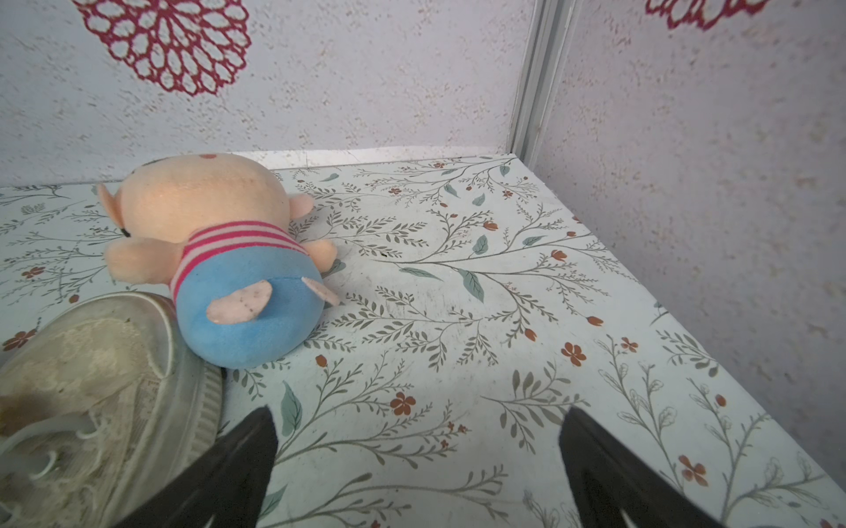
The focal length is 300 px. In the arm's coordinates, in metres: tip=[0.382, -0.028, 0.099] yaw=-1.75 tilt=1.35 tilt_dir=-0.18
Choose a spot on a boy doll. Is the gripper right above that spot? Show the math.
Boy doll: pixel (230, 282)
Where the gripper would land: (419, 509)
Offset right in the image: about -0.105 m
Offset up in the image: about 0.074 m
Image right, in the arm's axes = (cos(yaw), sin(yaw)) = (cos(-1.75), sin(-1.75)) = (-0.178, -0.984)
Image up, in the arm's axes = (-sin(yaw), cos(yaw)) = (0.984, -0.178)
Move = offset right * image right + offset up * image up = -0.105 * (-0.178, -0.984) + 0.074 * (0.984, -0.178) = (0.092, 0.090) m
Target = tip + move = (0.382, -0.028) + (0.092, 0.090) = (0.474, 0.062) m
Distance to move = sqrt(0.092^2 + 0.090^2) = 0.129 m
Lined up (within 0.02 m)? 0.129 >= 0.02, so no
